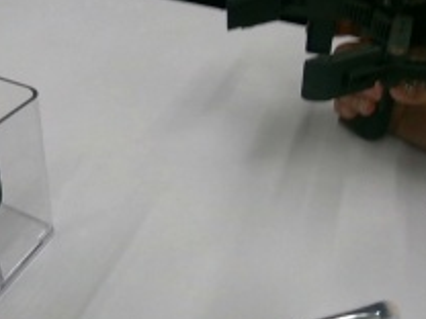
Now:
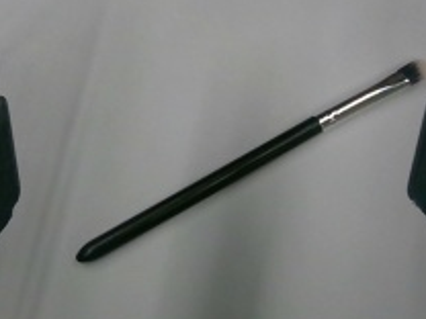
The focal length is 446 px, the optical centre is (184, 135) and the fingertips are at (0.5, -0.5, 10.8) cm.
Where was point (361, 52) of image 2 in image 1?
[339, 285]
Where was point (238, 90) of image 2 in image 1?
[236, 294]
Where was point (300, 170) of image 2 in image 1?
out of view
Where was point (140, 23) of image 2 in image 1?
[168, 232]
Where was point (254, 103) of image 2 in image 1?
[249, 307]
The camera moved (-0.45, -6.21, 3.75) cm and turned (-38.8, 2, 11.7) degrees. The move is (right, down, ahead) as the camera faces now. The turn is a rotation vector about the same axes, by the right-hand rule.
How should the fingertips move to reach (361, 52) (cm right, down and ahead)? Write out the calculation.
Same point in image 1: (339, 285)
Lens distortion: small
Without the rotation = (339, 285) rotated by (38.8, -2, -11.7) degrees = (321, -62)
Disparity in y = -62 - 52 = -114 px
Pixels from centre = -62 - 135 = -197 px
Depth = (focal length × move down - pixels from centre × move ahead) / disparity = (446 × (-6.21) - (-197) × 3.75) / (-114) = (-2769.66 - (-738.75)) / (-114) = -2030.91 / (-114) = 17.8 cm
Right of the camera = (x - centre x) × depth / focal length = (361 - 184) × 17.8 / 446 = 7.1 cm
Down from the camera = (y - centre y) × depth / focal length = (52 - 135) × 17.8 / 446 = -3.3 cm
Offset = (right, down, depth) - fingertips = (7.1, -3.3, 17.8) - (0.5, -0.5, 10.8) = (6.6, -2.8, 7.0) cm
Between the fingers? no
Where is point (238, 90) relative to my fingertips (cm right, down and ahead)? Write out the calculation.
Same point in image 1: (236, 294)
Lens distortion: small
Without the rotation = (236, 294) rotated by (38.8, -2, -11.7) degrees = (219, -31)
Disparity in y = -31 - 90 = -121 px
Pixels from centre = -31 - 135 = -166 px
Depth = (focal length × move down - pixels from centre × move ahead) / disparity = (446 × (-6.21) - (-166) × 3.75) / (-121) = (-2769.66 - (-622.5)) / (-121) = -2147.16 / (-121) = 17.7 cm
Right of the camera = (x - centre x) × depth / focal length = (238 - 184) × 17.7 / 446 = 2.1 cm
Down from the camera = (y - centre y) × depth / focal length = (90 - 135) × 17.7 / 446 = -1.8 cm
Offset = (right, down, depth) - fingertips = (2.1, -1.8, 17.7) - (0.5, -0.5, 10.8) = (1.6, -1.3, 6.9) cm
Between the fingers? no
